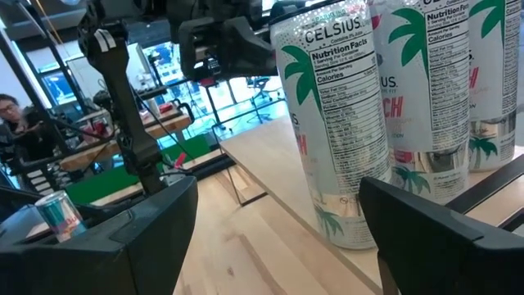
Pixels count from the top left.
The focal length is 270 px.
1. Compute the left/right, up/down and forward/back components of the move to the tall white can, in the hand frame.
right: 3.5 cm, up: 1.7 cm, forward: 4.6 cm
